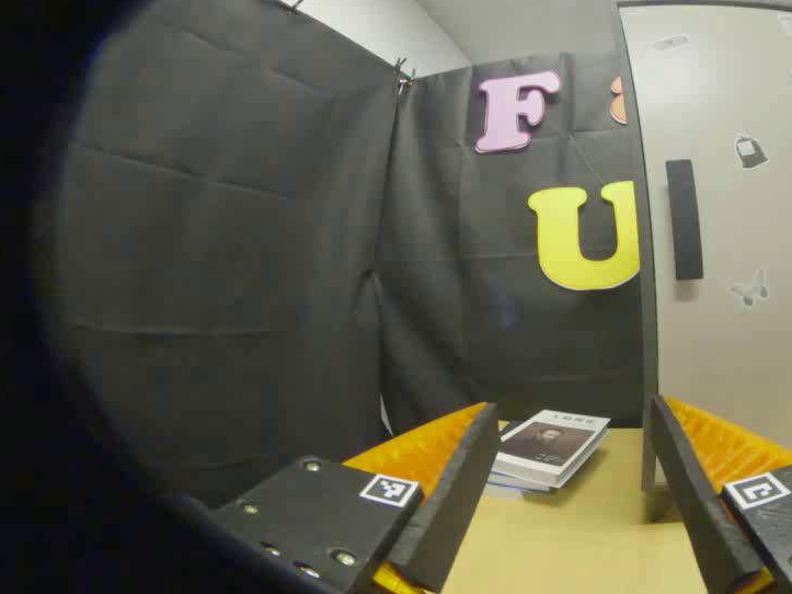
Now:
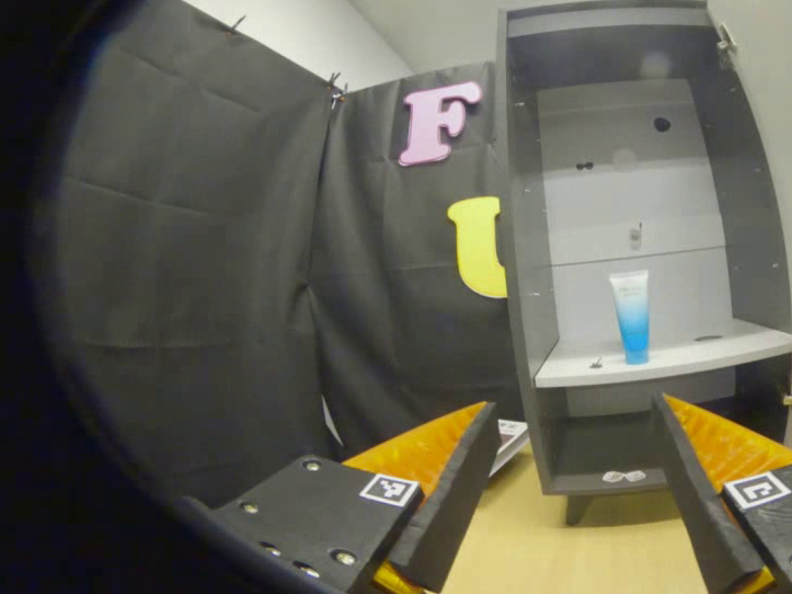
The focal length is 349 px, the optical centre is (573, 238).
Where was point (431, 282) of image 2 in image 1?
[508, 272]
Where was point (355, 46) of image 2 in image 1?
[414, 34]
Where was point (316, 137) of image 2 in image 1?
[383, 120]
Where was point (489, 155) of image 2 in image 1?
[570, 145]
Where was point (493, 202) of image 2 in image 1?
[577, 192]
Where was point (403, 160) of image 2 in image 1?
[480, 147]
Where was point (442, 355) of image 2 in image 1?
[515, 347]
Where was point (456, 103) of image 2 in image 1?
[534, 92]
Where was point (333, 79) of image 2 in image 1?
[399, 64]
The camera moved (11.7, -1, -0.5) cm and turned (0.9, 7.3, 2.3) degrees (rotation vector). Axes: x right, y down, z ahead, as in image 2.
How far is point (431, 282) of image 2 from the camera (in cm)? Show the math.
Same point in image 1: (508, 272)
Lens distortion: too large to triangulate
Depth ≈ 99.1 cm
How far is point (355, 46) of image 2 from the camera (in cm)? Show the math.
Same point in image 1: (414, 34)
Lens distortion: too large to triangulate
Depth ≈ 164.4 cm
